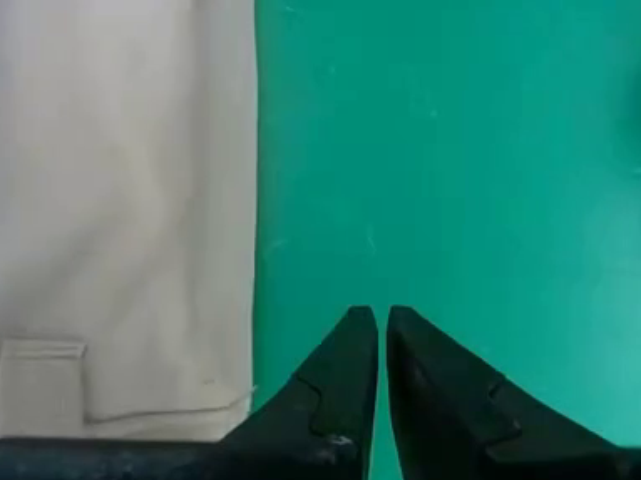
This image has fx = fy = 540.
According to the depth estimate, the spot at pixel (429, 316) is 18 cm from the camera.
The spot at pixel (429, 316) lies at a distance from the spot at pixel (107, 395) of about 10 cm.
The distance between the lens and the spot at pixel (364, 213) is 18 cm.
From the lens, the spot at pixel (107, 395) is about 16 cm away.
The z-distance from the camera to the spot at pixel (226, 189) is 18 cm.
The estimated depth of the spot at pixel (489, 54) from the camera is 19 cm.
